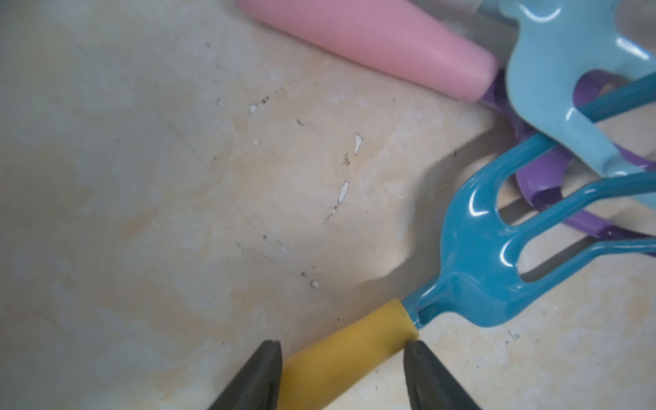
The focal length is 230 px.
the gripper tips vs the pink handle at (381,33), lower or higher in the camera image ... lower
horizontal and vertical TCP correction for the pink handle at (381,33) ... 1.6 cm right / 10.5 cm up
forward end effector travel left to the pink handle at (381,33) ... 3.5 cm
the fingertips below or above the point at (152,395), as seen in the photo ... above
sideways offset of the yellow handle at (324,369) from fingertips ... 0.4 cm left
